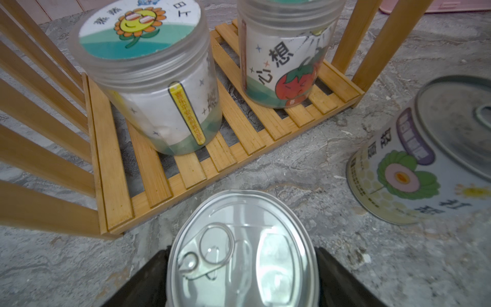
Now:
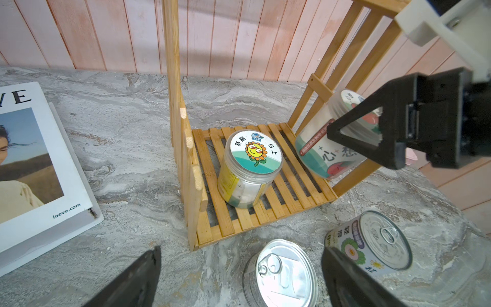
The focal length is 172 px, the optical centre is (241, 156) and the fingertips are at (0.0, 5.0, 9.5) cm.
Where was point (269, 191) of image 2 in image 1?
[232, 114]
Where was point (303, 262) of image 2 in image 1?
[284, 225]
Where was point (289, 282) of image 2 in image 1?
[250, 277]
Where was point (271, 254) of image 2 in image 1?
[211, 224]
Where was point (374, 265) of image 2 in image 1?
[466, 194]
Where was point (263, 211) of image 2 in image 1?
[224, 150]
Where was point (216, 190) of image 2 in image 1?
[142, 138]
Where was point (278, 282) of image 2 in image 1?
[223, 282]
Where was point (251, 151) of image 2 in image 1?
[127, 25]
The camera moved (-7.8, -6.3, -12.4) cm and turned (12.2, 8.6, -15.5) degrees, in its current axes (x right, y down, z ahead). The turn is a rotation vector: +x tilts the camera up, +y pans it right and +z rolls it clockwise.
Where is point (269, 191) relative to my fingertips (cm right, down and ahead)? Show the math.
In image 1: (232, 114)
Lens distortion: small
Corrected for the turn = (232, 114) rotated by (-12.2, -8.6, 15.5) degrees = (213, 146)
Parallax in x = 213 − 269 = -56 px
Pixels from centre = 213 − 241 = -28 px
Depth = (focal length × move right − pixels from centre × move ahead) ÷ parallax = (172 × (-7.8) − (-28) × (-12.4)) ÷ (-56) = (-1341.6 − 347.2) ÷ (-56) = -1688.8 ÷ (-56) = 30.2 cm
Right of the camera ≈ 4.9 cm
Down from the camera ≈ 5.7 cm
From the fingertips = (right, down, depth) − fingertips = (4.9, 5.7, 30.2) − (0.0, 5.0, 9.5) = (4.9, 0.7, 20.7) cm
Between the fingers? no
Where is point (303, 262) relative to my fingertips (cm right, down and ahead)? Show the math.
In image 1: (284, 225)
Lens distortion: small
Corrected for the turn = (284, 225) rotated by (-12.2, -8.6, 15.5) degrees = (234, 277)
Parallax in x = 234 − 303 = -69 px
Pixels from centre = 234 − 241 = -7 px
Depth = (focal length × move right − pixels from centre × move ahead) ÷ parallax = (172 × (-7.8) − (-7) × (-12.4)) ÷ (-69) = (-1341.6 − 86.8) ÷ (-69) = -1428.4 ÷ (-69) = 20.7 cm
Right of the camera ≈ 7.5 cm
Down from the camera ≈ 11.9 cm
From the fingertips = (right, down, depth) − fingertips = (7.5, 11.9, 20.7) − (0.0, 5.0, 9.5) = (7.5, 6.9, 11.2) cm
Between the fingers? no
